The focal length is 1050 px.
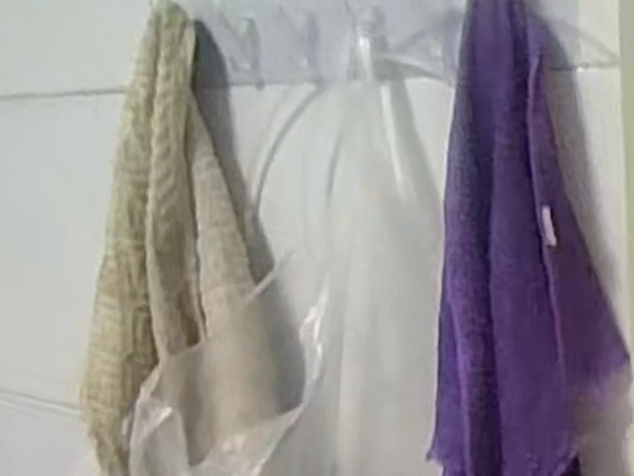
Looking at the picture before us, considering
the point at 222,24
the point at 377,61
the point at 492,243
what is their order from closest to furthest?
1. the point at 492,243
2. the point at 377,61
3. the point at 222,24

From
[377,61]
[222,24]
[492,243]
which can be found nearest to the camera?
[492,243]

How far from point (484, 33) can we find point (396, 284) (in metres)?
0.190

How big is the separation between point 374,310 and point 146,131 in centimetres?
21.0

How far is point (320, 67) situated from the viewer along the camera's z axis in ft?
2.337

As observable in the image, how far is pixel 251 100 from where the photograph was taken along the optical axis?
770 millimetres

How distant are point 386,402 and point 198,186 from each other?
8.14 inches

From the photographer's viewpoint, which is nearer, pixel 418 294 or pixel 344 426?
pixel 418 294

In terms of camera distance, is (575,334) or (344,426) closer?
(575,334)

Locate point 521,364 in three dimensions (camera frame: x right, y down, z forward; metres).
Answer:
(0.120, 0.074, 0.608)

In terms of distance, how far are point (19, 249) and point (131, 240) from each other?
926mm

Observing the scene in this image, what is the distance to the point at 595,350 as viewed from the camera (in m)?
0.622

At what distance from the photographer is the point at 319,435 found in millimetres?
682

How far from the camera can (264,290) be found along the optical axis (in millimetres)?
751

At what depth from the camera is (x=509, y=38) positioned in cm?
59.5

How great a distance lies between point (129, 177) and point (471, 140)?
0.904 feet

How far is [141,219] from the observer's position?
763 millimetres

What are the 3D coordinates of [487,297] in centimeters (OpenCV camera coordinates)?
(10.0, 3.5, 61.0)

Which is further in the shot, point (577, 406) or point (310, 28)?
point (310, 28)

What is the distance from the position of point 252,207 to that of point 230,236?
0.027 meters

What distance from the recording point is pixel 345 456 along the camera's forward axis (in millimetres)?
785

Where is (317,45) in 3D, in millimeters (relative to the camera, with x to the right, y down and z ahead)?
(0, -130, 711)

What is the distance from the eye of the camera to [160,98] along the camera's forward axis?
75.4cm
